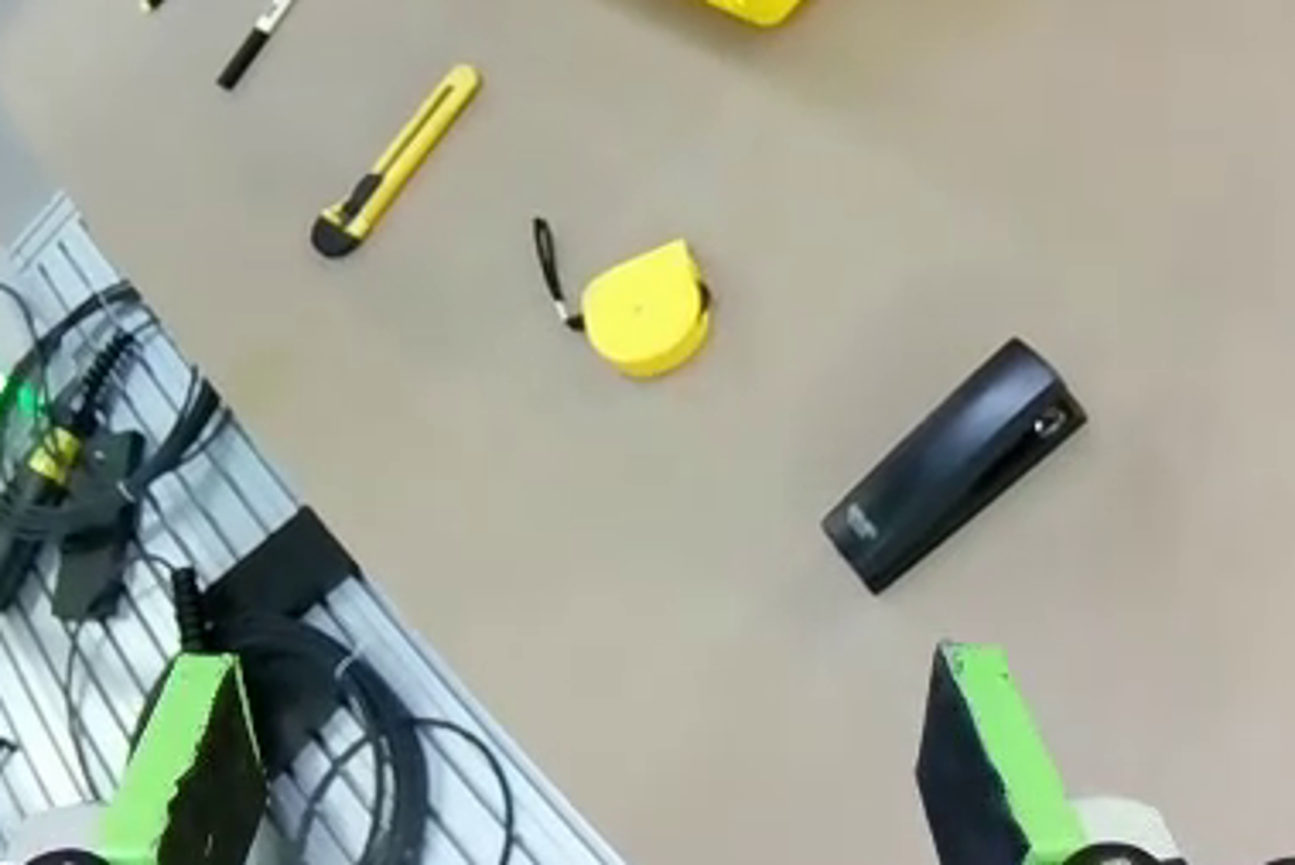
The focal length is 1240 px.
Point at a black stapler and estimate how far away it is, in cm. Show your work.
Position in the image: (1016, 411)
Edges: (845, 555), (1055, 374)
Span in the image = sqrt((1055 - 845)**2 + (555 - 374)**2) = 277 px
True span ~ 11.1 cm
Distance = focal length * true span / span in the image = 1240 * 11.1 / 277 = 49.7 cm
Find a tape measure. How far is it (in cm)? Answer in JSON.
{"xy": [644, 312], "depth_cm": 59.5}
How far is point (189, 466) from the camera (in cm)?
90.3
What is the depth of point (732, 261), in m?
0.614
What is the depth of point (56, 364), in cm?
101.0
